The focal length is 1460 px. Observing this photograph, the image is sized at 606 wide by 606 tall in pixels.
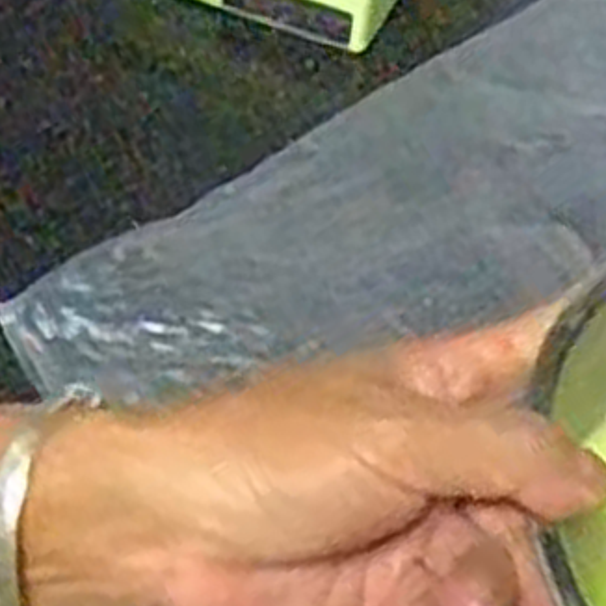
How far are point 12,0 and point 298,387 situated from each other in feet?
1.60

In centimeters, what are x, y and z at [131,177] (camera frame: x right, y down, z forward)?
(-8.9, -6.5, 74.5)

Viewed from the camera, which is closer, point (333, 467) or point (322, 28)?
point (333, 467)

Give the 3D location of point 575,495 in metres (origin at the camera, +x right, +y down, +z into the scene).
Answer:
(0.063, 0.044, 0.342)

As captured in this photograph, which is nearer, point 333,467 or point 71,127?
point 333,467

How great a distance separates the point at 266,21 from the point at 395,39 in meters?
0.07

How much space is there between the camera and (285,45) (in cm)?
77.1

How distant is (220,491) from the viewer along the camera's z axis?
32.6cm

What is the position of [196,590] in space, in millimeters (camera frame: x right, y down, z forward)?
(-25, 66, 339)

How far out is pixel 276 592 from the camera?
342 mm

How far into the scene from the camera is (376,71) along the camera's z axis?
777mm

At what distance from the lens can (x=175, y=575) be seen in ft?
1.10

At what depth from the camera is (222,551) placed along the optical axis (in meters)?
0.33

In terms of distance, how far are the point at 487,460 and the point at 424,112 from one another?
0.44 metres

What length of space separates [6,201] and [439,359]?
413 mm

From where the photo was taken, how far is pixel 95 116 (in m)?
0.75

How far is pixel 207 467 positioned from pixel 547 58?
50.6 centimetres

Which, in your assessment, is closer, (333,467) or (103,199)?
(333,467)

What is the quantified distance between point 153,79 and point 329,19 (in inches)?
3.88

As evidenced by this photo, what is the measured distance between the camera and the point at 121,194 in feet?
2.43

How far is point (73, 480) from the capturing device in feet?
1.08
